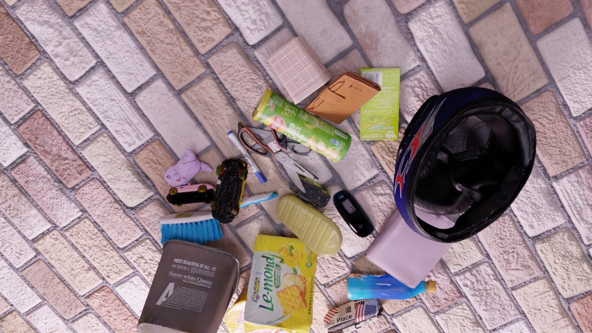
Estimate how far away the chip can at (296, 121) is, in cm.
103.8
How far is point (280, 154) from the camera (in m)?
1.087
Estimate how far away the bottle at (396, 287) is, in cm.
118.6
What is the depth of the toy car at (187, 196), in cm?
115.4
